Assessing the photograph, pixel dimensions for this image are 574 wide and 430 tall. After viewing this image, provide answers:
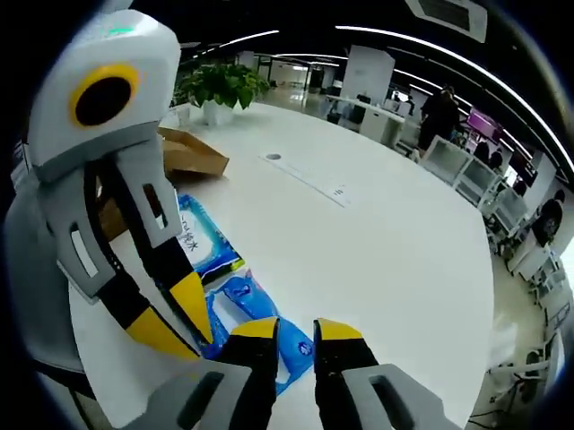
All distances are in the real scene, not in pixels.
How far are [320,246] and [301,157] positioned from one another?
0.324m

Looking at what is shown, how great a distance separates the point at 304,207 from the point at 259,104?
1197mm

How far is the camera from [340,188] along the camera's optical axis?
425 millimetres

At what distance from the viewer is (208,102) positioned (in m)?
0.591

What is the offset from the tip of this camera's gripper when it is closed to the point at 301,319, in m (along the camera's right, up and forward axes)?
(-0.004, -0.053, 0.084)

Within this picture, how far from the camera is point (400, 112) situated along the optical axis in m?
3.888

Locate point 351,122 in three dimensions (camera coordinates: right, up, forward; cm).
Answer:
(134.6, 263.7, 395.1)

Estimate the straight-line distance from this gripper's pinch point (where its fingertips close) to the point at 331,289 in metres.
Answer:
0.126

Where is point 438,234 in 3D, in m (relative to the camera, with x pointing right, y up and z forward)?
(0.345, -0.010, 0.367)

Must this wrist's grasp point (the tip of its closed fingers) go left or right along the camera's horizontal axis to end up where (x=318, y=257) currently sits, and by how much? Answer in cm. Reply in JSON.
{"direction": "right", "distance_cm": 2.3}

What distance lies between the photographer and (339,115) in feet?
12.484

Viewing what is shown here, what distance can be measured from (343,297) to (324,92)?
6.419 m

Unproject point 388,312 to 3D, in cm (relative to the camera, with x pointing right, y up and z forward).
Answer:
(13.1, -11.6, 22.7)

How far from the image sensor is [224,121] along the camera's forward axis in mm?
694

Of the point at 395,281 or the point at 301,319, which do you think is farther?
the point at 395,281

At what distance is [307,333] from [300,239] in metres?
0.147

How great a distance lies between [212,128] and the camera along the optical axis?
0.654 m

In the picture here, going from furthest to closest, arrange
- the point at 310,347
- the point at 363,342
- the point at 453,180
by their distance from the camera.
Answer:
1. the point at 453,180
2. the point at 310,347
3. the point at 363,342

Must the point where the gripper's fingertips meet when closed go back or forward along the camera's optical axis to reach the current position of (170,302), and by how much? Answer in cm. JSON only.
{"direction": "back", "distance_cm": 4.5}

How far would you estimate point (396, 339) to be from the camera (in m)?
0.199

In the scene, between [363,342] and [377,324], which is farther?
[377,324]

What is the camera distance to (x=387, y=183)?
0.494 m

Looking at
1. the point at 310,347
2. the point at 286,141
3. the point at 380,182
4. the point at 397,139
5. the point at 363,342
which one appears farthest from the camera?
the point at 397,139

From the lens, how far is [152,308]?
0.070 metres

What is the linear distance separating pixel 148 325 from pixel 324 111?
502.3cm

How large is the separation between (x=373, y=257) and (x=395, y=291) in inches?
2.69

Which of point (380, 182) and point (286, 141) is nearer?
point (380, 182)
